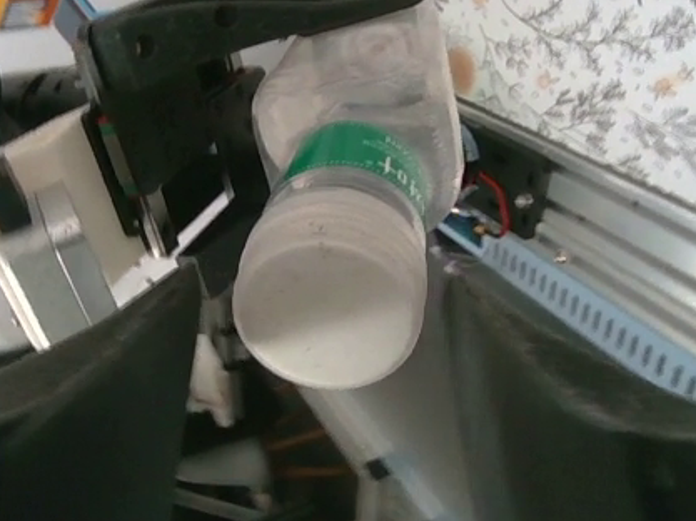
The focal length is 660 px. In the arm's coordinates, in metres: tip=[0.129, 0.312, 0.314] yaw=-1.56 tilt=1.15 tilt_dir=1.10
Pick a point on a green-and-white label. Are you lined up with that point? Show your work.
Green-and-white label: at (361, 146)
Going straight down, the gripper lands at: (321, 282)
Offset right in the image ≈ -0.023 m, ignoring height (the point only appears right of the landing spot because of the viewpoint)
Offset up in the image ≈ 0.021 m
Image right, in the arm's axes = (cos(yaw), sin(yaw)) = (cos(-1.56), sin(-1.56)) = (0.011, -1.000)
Image up, in the arm's axes = (-sin(yaw), cos(yaw)) = (1.000, 0.011)
Move = offset right × image right + offset up × image up = -0.023 × (0.011, -1.000) + 0.021 × (1.000, 0.011) = (0.021, 0.023) m
Goal = tip + move = (0.129, 0.312) + (0.021, 0.023) = (0.150, 0.335) m
Distance to move = √(0.021² + 0.023²) = 0.031 m
Lined up (within 0.02 m)? 0.031 ≥ 0.02, so no
